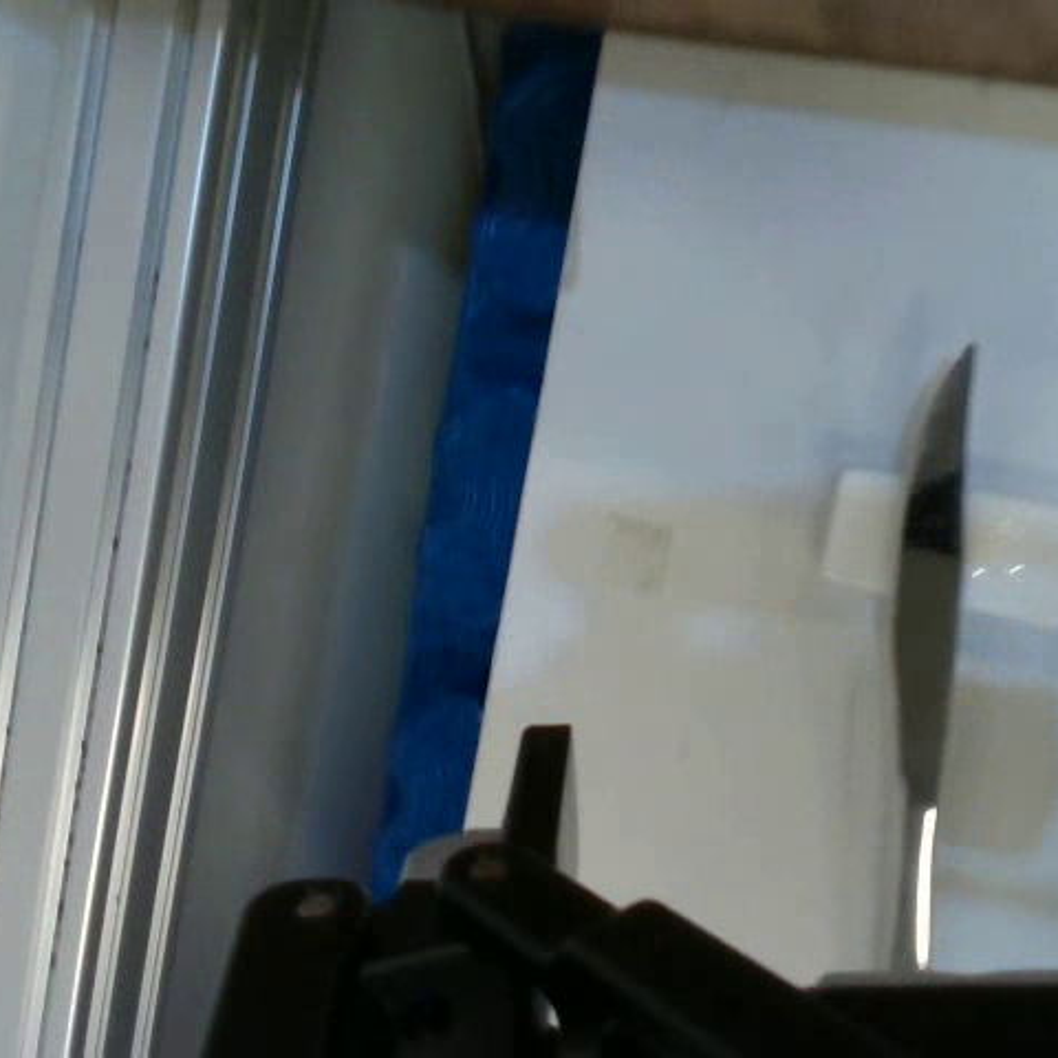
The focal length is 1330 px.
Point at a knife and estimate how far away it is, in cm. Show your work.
Position in the image: (931, 549)
Opposite edges: (896, 655), (954, 660)
Span in pixels = sqrt((954 - 896)^2 + (660 - 655)^2) = 58 px
Actual span ≈ 1.5 cm
Depth = focal length * actual span / span in pixels = 1330 * 1.5 / 58 = 34.4 cm
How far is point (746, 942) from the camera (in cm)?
37.7
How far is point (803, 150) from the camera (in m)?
0.364
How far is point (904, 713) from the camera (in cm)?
35.3
